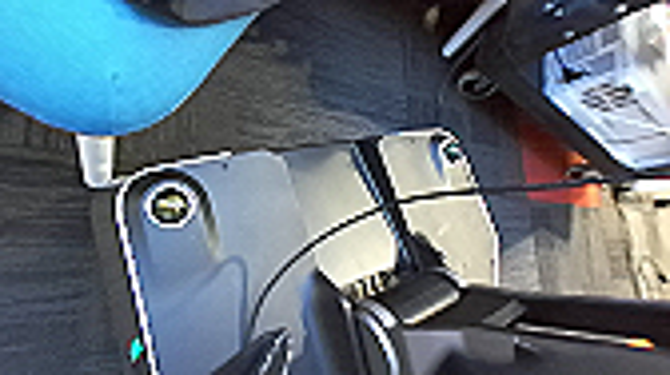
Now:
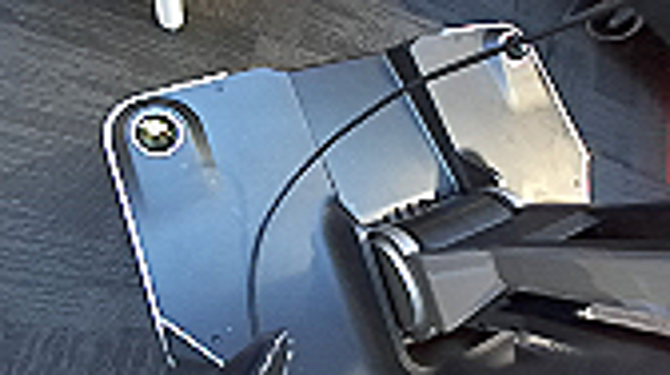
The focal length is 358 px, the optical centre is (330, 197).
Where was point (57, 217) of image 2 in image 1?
out of view
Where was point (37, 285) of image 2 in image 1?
out of view
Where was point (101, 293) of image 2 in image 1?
out of view
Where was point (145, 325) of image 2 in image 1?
out of view
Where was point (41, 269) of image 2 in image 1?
out of view
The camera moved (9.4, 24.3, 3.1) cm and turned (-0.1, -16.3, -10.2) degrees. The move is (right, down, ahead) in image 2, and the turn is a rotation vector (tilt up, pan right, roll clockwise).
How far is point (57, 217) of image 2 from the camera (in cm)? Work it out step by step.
Same point in image 1: out of view, so can't triangulate
Estimated depth ≈ 59.1 cm
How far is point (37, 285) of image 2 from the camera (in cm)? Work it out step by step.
Same point in image 1: out of view, so can't triangulate
Estimated depth ≈ 57.3 cm
